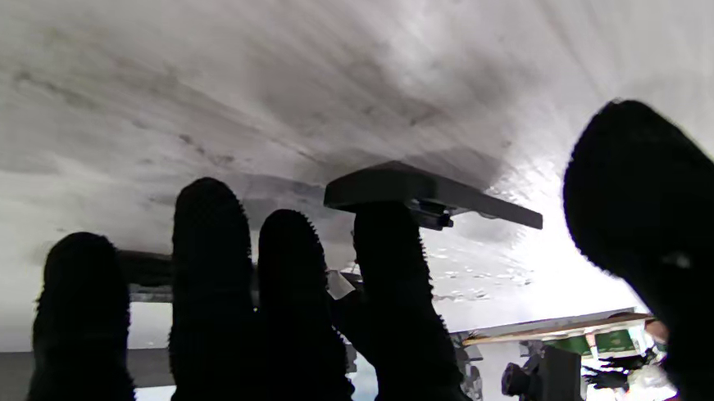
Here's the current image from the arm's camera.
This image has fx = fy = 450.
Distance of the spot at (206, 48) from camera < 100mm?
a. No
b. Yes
b
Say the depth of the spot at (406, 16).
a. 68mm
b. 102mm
a
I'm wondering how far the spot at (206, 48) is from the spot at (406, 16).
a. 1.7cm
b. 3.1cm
b
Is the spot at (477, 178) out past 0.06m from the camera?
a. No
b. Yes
b
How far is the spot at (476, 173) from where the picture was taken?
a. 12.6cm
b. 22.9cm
a
